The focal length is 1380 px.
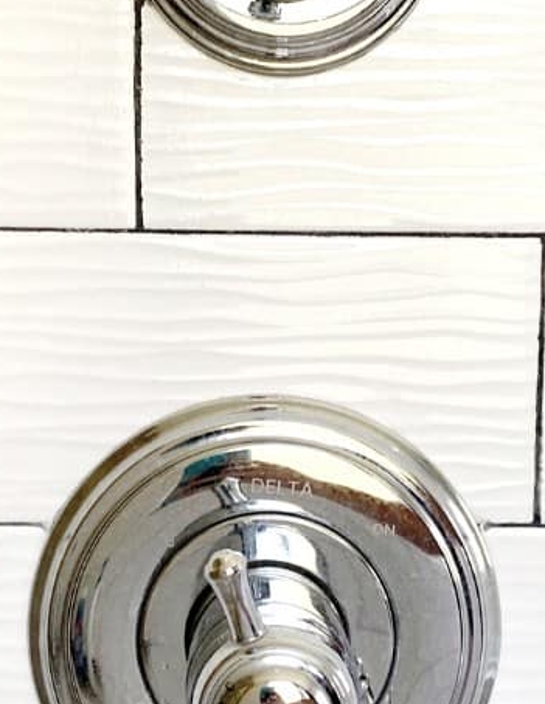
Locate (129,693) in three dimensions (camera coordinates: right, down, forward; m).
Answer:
(-0.08, 0.18, 0.72)

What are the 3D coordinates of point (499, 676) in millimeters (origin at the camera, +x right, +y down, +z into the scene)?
(123, 176, 735)

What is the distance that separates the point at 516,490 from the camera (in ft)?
2.39

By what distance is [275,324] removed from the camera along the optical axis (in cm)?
72

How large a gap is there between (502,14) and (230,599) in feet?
1.06

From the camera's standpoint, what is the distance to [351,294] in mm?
717

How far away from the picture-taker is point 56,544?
72cm

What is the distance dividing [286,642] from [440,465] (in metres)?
0.15

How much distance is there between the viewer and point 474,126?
712 millimetres

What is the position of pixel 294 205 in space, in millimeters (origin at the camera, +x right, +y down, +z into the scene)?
(11, -74, 712)

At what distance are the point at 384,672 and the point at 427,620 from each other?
4cm

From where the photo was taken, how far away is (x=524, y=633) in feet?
2.41

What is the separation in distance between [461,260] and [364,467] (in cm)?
12

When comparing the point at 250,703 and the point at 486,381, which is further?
the point at 486,381

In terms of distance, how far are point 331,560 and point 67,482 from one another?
0.14 m

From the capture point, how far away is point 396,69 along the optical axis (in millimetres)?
710

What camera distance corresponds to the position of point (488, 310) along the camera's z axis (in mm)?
720

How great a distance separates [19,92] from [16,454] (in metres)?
0.18

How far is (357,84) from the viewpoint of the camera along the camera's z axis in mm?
710
